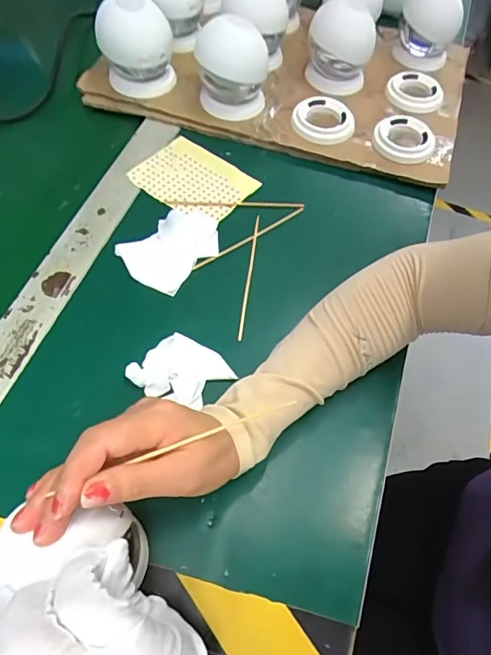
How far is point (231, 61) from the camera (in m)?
0.445
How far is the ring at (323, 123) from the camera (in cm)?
51.4
